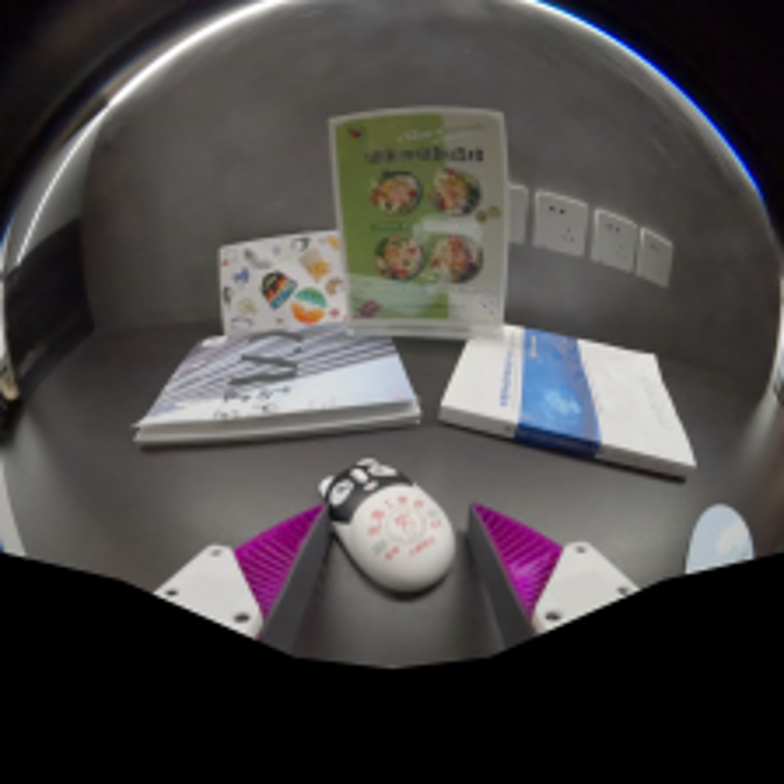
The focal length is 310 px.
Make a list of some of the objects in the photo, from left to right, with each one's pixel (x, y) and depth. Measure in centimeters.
1. white wall socket: [211, 586]; 7.0 cm
2. white magazine: [281, 383]; 31.5 cm
3. white card with stickers: [292, 281]; 42.4 cm
4. white computer mouse: [390, 526]; 14.5 cm
5. green menu sign: [421, 194]; 30.8 cm
6. white wall socket: [516, 197]; 34.6 cm
7. white and blue book: [540, 390]; 29.0 cm
8. white wall socket: [561, 222]; 35.1 cm
9. white wall socket: [614, 243]; 34.5 cm

